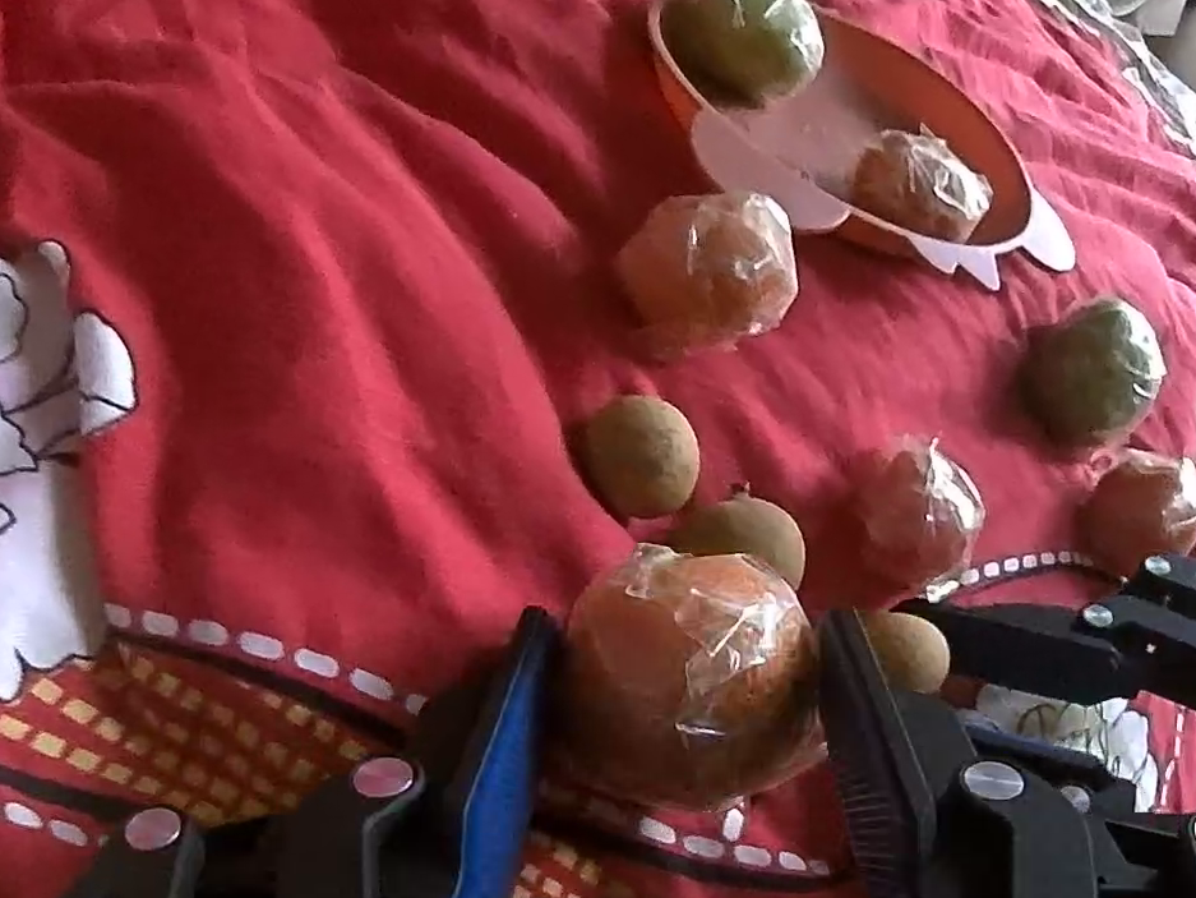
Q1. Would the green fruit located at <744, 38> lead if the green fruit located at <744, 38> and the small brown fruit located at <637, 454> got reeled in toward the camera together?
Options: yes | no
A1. no

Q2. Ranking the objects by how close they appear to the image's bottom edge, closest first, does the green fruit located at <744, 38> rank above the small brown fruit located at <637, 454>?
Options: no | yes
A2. no

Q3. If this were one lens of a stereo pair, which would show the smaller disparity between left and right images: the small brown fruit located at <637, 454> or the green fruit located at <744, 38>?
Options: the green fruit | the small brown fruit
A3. the green fruit

